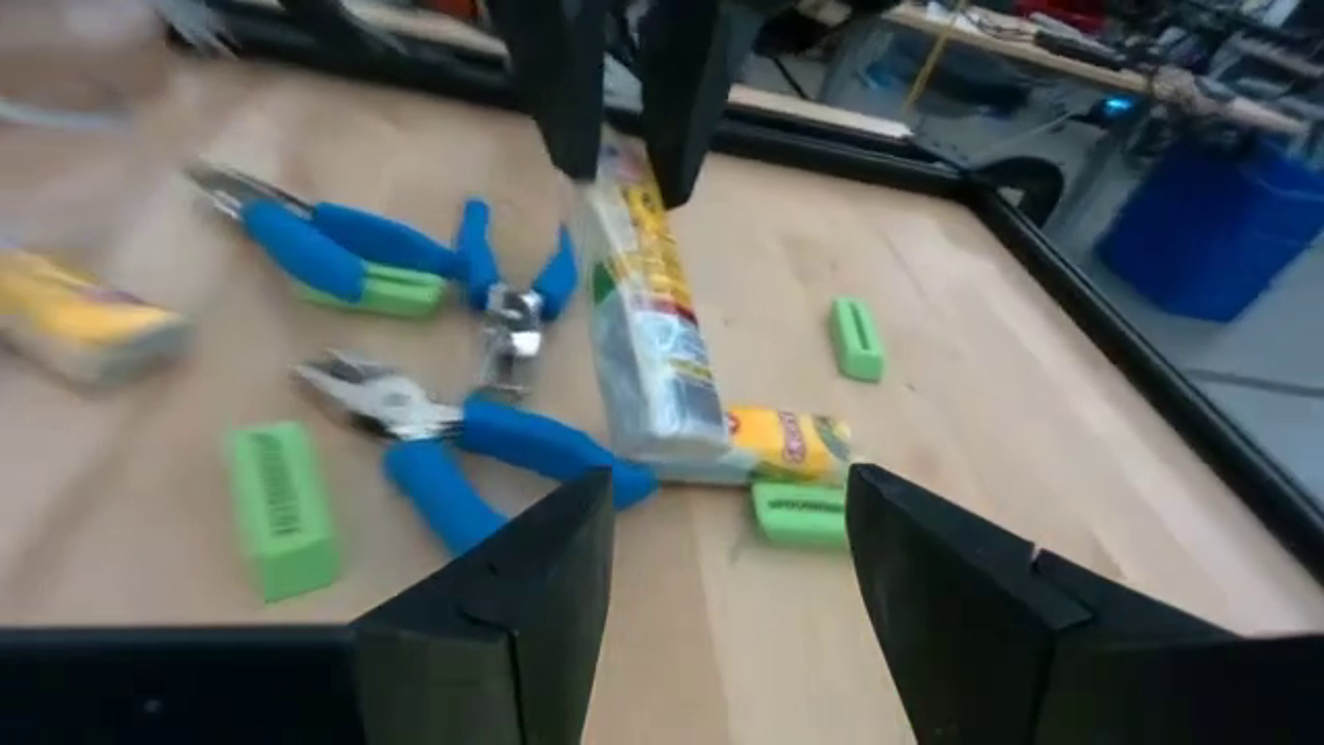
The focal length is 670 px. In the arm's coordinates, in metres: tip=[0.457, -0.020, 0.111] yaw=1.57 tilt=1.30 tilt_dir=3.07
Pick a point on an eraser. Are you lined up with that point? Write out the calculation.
Eraser: at (282, 508)
Going straight down, the gripper lands: below the image
Error right in the image ≈ -0.104 m
Error up in the image ≈ 0.060 m
Image right, in the arm's axes = (cos(yaw), sin(yaw)) = (cos(1.57), sin(1.57)) = (0.001, 1.000)
Image up, in the arm's axes = (-sin(yaw), cos(yaw)) = (-1.000, 0.001)
Move = error right × image right + error up × image up = -0.104 × (0.001, 1.000) + 0.060 × (-1.000, 0.001) = (-0.060, -0.104) m
Goal = tip + move = (0.457, -0.020) + (-0.060, -0.104) = (0.397, -0.124) m
Length of the move = √((-0.060)² + (-0.104)²) = 0.120 m
Lined up (within 0.02 m)? 0.120 ≥ 0.02, so no
